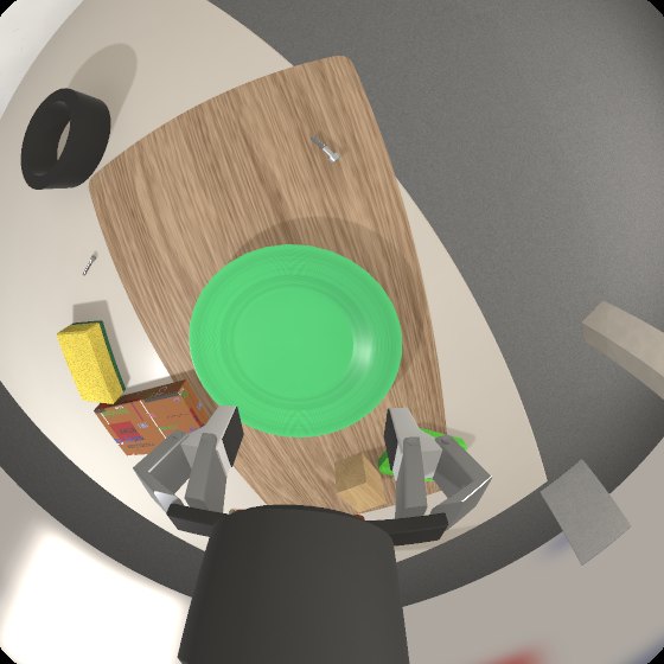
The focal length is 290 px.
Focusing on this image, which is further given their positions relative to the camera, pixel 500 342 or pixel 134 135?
pixel 500 342

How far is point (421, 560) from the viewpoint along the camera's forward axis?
1831 millimetres

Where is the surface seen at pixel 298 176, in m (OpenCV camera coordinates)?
(-0.028, -0.129, 0.210)

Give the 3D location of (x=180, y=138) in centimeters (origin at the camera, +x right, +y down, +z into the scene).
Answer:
(-13.4, -17.2, 18.7)

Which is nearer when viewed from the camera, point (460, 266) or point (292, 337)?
point (292, 337)

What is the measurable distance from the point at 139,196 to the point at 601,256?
1.54 meters

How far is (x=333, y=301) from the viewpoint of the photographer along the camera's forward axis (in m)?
0.25

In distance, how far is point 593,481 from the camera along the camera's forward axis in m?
1.24

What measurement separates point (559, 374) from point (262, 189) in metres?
1.48

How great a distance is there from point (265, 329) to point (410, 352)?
145 millimetres

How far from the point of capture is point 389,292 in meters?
0.25

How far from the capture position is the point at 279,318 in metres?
0.26

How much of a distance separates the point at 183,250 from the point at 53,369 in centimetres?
30.3

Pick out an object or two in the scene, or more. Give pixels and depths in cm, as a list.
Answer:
- plate (295, 340): 26.5 cm
- bolt (326, 149): 19.6 cm
- sponge (91, 362): 23.4 cm
- box (152, 416): 27.4 cm
- block (358, 483): 29.4 cm

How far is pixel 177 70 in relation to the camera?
0.16 m

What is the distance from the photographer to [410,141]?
69.5 centimetres

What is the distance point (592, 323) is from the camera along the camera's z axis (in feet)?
2.98

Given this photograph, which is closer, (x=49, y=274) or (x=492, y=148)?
(x=49, y=274)
